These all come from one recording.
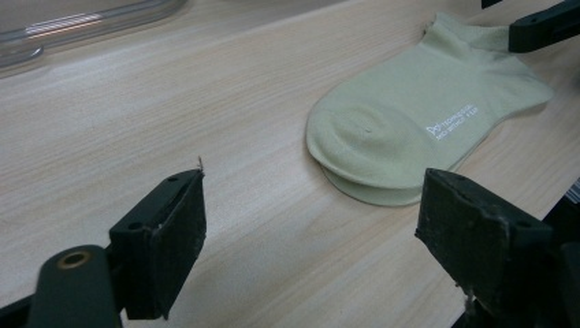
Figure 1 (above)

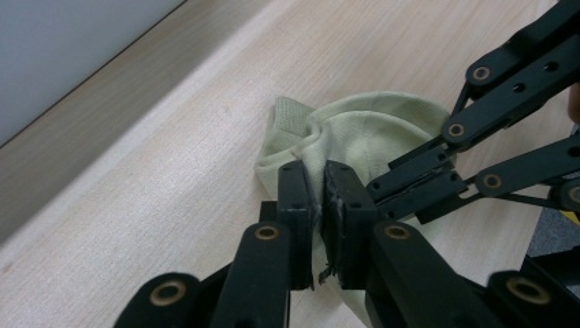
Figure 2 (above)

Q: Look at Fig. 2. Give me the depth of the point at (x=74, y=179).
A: Maybe 132 mm.
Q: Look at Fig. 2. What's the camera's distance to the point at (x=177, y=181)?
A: Roughly 140 mm from the viewpoint.
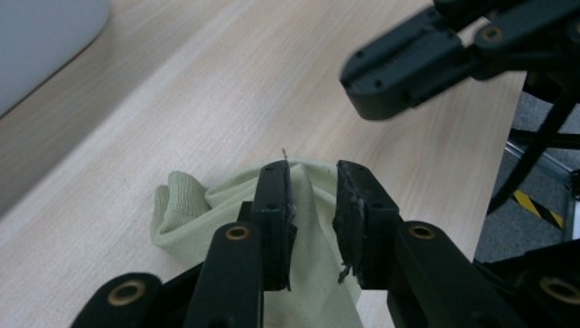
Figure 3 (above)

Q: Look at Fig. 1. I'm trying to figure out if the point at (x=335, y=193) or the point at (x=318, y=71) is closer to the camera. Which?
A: That's the point at (x=335, y=193).
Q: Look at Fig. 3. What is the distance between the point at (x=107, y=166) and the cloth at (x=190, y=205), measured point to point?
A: About 57 mm apart.
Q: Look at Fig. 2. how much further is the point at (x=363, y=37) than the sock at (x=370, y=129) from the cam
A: 54 mm farther.
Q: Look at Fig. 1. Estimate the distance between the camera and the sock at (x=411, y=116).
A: The sock at (x=411, y=116) sits about 183 mm away.
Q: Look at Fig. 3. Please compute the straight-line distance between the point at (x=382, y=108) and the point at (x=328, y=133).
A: About 67 mm apart.
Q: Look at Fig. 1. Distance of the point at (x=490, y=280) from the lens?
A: Approximately 65 mm.
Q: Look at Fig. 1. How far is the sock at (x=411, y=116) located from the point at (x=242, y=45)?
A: Roughly 114 mm.
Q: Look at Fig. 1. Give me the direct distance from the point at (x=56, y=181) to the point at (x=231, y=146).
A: 75 mm or so.
